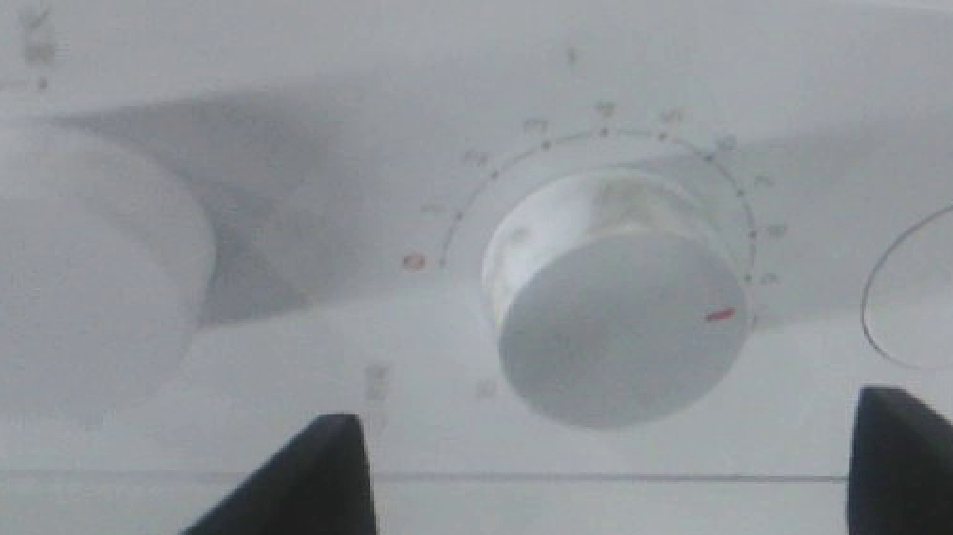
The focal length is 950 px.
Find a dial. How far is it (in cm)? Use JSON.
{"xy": [614, 285], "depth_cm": 12.5}
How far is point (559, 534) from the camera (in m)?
0.172
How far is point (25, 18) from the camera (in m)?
0.113
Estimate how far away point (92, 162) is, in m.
0.114
